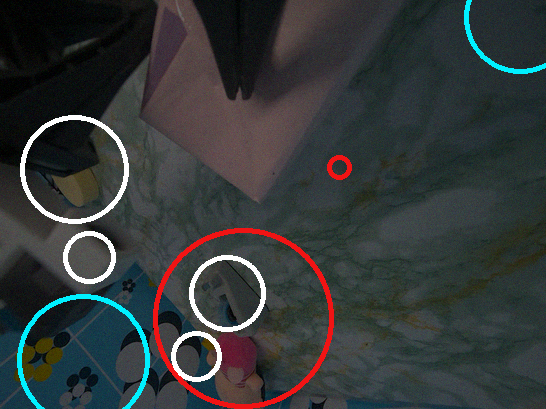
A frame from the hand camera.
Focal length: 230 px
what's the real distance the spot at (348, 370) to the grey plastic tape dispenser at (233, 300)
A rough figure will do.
Around 21 centimetres.

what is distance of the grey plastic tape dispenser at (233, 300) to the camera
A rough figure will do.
Around 35 centimetres.

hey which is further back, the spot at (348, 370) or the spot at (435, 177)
The spot at (348, 370).

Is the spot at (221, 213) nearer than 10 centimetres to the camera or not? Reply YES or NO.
NO.

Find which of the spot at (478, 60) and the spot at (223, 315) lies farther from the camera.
The spot at (223, 315).

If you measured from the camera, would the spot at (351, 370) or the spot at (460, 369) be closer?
The spot at (460, 369).

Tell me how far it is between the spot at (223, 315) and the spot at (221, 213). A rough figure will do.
Around 15 centimetres.

